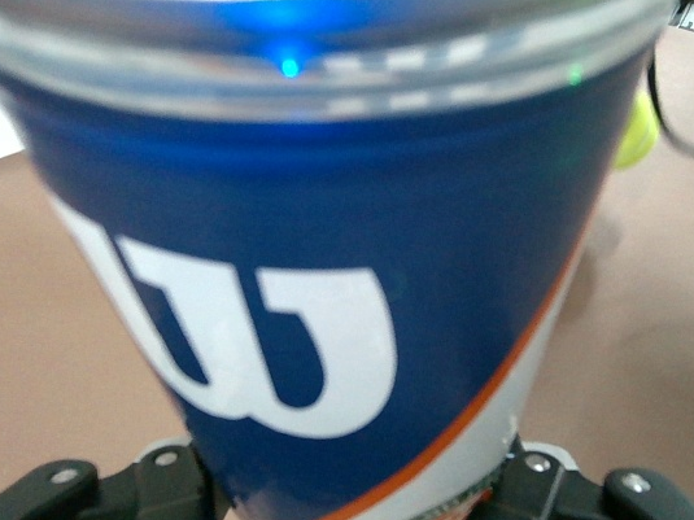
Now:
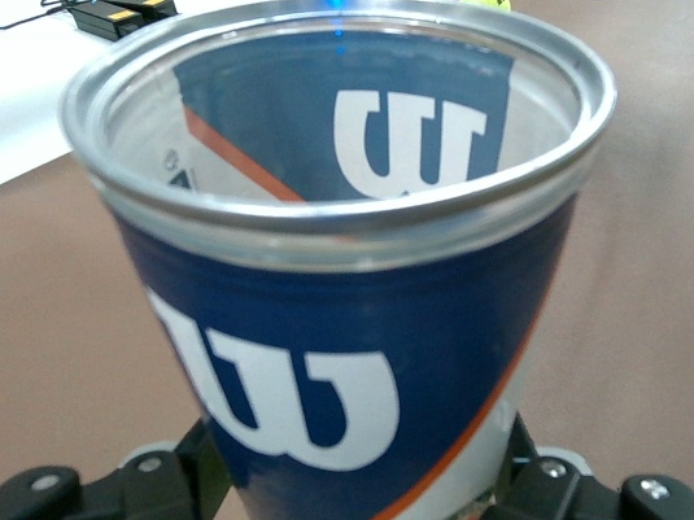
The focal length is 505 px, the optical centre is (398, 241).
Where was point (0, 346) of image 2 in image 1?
out of view
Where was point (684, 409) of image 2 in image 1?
[625, 458]
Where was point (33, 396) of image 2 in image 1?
out of view
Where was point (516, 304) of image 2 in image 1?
on the gripper
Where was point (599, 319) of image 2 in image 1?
[555, 363]
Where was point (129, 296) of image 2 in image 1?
[94, 298]
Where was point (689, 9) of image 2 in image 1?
[674, 61]
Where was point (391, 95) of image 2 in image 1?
hidden
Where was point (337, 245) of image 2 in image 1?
moved
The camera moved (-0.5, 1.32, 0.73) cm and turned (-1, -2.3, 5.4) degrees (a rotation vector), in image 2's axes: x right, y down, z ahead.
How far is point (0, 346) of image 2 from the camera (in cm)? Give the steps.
Match in image 1: out of view, so can't triangulate
Depth by eye ≈ 28.8 cm
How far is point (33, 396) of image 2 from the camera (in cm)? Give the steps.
Match in image 1: out of view, so can't triangulate
Depth by eye ≈ 26.5 cm
